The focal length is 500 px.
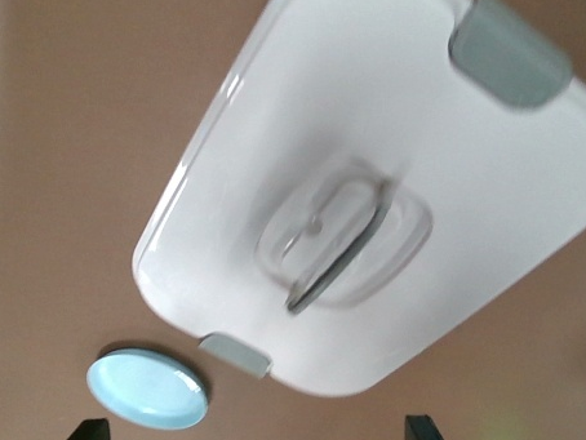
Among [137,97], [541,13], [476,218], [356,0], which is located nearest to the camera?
[356,0]

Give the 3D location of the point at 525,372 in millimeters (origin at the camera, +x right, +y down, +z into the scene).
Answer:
(288, 189, 608)

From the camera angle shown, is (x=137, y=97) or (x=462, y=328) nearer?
(x=137, y=97)

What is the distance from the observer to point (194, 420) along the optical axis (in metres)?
0.764

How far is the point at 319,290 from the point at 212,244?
0.092m

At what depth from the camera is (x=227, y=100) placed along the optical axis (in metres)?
0.303

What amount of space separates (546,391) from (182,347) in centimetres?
48.2

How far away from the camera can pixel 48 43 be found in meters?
0.460

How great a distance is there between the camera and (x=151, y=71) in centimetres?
46.1

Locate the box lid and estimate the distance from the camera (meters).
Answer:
(391,127), 0.294 meters

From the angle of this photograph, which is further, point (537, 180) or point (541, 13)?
point (541, 13)

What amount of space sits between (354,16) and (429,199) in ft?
0.397

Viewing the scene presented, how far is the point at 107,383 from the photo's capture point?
0.755 metres

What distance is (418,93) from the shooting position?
0.280 metres

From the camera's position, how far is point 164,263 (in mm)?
383

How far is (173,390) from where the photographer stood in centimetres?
73.9

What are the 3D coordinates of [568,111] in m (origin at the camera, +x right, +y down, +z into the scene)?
(0.150, -0.059, 0.273)

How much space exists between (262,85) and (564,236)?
8.36 inches
